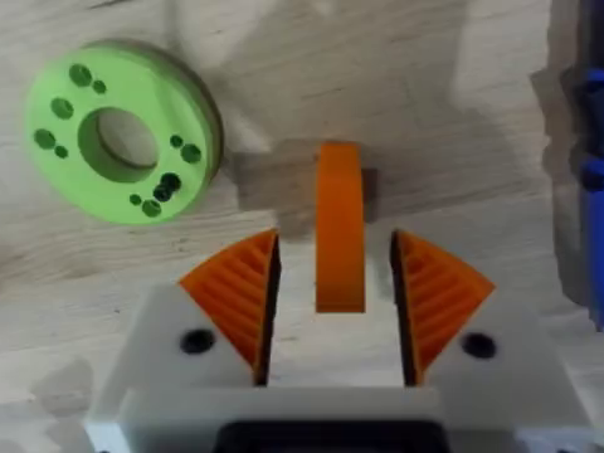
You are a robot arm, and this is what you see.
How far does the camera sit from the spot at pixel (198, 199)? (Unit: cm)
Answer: It's 25.8 cm away.
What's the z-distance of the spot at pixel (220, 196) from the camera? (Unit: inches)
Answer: Around 10.1 in.
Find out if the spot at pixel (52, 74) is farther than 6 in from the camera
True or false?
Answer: True
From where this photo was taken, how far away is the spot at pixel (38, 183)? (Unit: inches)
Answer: The camera is 10.2 in from the spot at pixel (38, 183).
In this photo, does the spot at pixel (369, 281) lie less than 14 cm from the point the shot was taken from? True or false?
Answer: False
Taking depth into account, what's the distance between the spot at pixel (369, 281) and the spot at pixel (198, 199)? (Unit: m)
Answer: Around 0.111 m.
